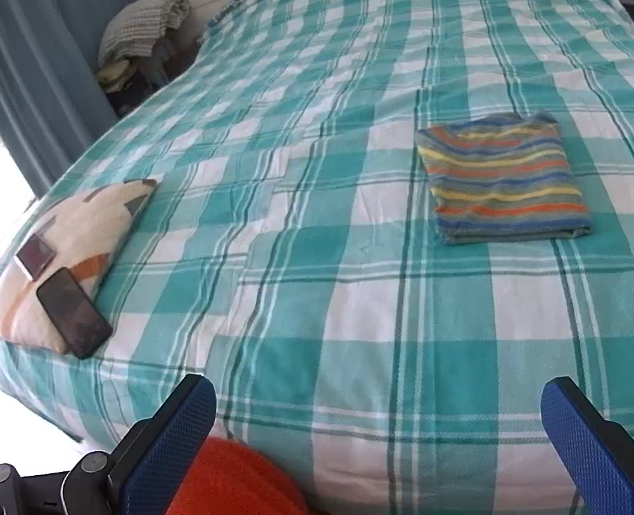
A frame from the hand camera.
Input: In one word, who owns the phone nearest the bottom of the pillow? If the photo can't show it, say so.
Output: Unknown
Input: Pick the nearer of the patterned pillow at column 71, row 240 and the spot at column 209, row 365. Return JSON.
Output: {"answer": "spot at column 209, row 365"}
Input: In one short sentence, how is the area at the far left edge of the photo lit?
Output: It is very bright and overexposed in places.
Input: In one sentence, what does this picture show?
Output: A gripper's two blue-padded fingers reach over a bed with a teal and white checked cover, on which lie a folded striped cloth and a patterned pillow with a dark phone and another small device on it.
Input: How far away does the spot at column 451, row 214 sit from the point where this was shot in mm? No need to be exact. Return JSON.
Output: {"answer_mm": 425}
